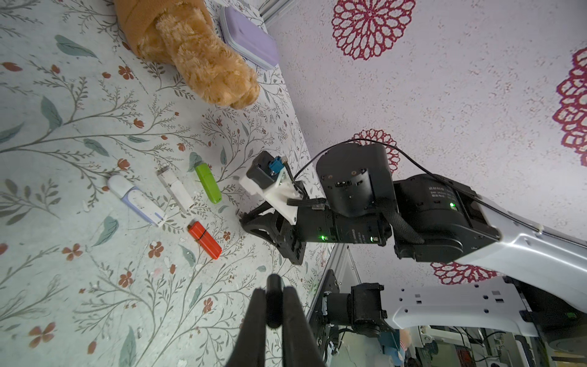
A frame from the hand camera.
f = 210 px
In terms of distance to the camera, between the surface at (170, 225) and the surface at (134, 341) the larger belongs to the surface at (170, 225).
Of the surface at (354, 125) and the surface at (517, 250), nearest the camera position is the surface at (517, 250).
The 3D distance between the surface at (62, 297) and the surface at (170, 225) comes to 10.5 centimetres.
The surface at (57, 103) lies at roughly 19.6 centimetres from the camera.
Depth comparison of the surface at (62, 297) and the surface at (323, 141): the farther is the surface at (323, 141).
